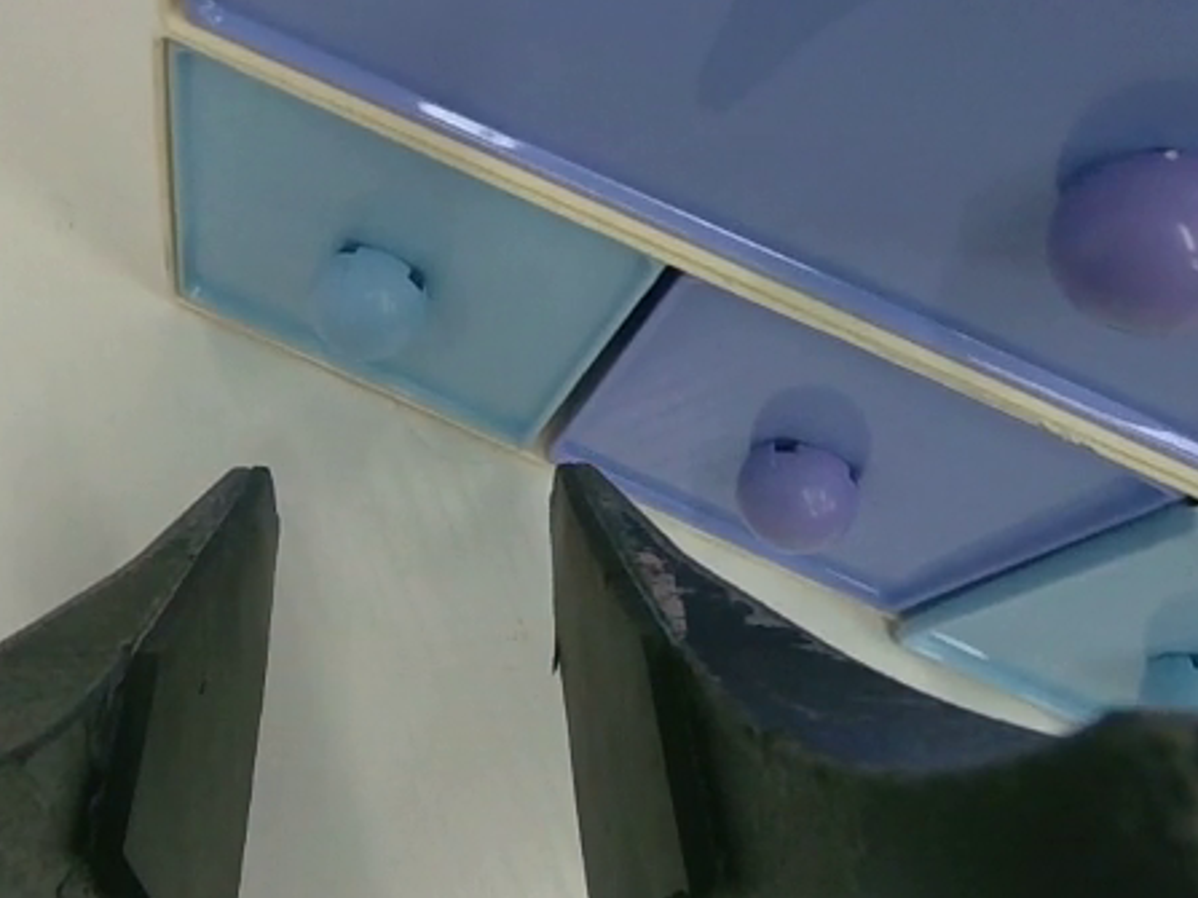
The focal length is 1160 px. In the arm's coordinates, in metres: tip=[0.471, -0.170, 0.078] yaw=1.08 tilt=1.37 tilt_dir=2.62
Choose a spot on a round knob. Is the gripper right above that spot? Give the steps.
Round knob: pixel (1156, 226)
Spot straight below the gripper: (364, 616)
Error right in the image ≈ 0.064 m
Error up in the image ≈ 0.008 m
Image right, in the arm's axes = (cos(yaw), sin(yaw)) = (cos(1.08), sin(1.08)) = (0.471, 0.882)
Image up, in the arm's axes = (-sin(yaw), cos(yaw)) = (-0.882, 0.471)
Move = error right · image right + error up · image up = 0.064 · (0.471, 0.882) + 0.008 · (-0.882, 0.471) = (0.023, 0.060) m
Goal = tip + move = (0.471, -0.170) + (0.023, 0.060) = (0.494, -0.110) m
Distance to move = √(0.023² + 0.060²) = 0.064 m
Lined up (within 0.02 m)? 0.064 ≥ 0.02, so no
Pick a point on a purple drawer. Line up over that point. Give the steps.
Purple drawer: pixel (754, 422)
Spot straight below the gripper: (364, 616)
Error right in the image ≈ 0.056 m
Error up in the image ≈ 0.020 m
Image right, in the arm's axes = (cos(yaw), sin(yaw)) = (cos(1.08), sin(1.08)) = (0.471, 0.882)
Image up, in the arm's axes = (-sin(yaw), cos(yaw)) = (-0.882, 0.471)
Move = error right · image right + error up · image up = 0.056 · (0.471, 0.882) + 0.020 · (-0.882, 0.471) = (0.009, 0.059) m
Goal = tip + move = (0.471, -0.170) + (0.009, 0.059) = (0.480, -0.111) m
Distance to move = √(0.009² + 0.059²) = 0.060 m
Lined up already (within 0.02 m)? 0.060 ≥ 0.02, so no
